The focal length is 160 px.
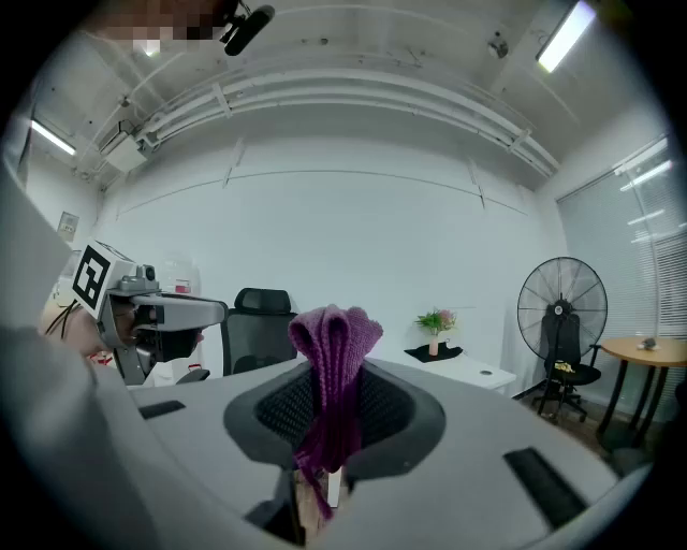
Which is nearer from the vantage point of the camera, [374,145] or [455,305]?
[455,305]

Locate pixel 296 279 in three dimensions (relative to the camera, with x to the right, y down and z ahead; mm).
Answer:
(-318, 28, 1131)

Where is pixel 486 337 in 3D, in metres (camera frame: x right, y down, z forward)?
(1.266, 0.540, 1.085)

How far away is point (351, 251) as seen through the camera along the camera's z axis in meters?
1.170

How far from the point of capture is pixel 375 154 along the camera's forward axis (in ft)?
4.378

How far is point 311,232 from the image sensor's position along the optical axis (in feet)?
3.892

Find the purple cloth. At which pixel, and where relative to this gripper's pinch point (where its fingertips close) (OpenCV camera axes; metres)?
(332, 348), offset (0.001, -0.009, -0.012)

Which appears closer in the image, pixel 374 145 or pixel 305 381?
pixel 305 381

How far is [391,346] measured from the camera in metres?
1.069

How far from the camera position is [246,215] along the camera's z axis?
3.938 feet

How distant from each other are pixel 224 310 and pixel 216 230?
144.6 cm

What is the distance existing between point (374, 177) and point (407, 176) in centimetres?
32.5

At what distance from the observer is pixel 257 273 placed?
1132mm

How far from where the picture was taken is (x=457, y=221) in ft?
4.061

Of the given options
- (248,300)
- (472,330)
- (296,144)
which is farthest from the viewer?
(296,144)

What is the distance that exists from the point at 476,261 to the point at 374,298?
3.251ft

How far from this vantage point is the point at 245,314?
0.941m

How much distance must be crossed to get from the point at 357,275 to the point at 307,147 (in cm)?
134.0
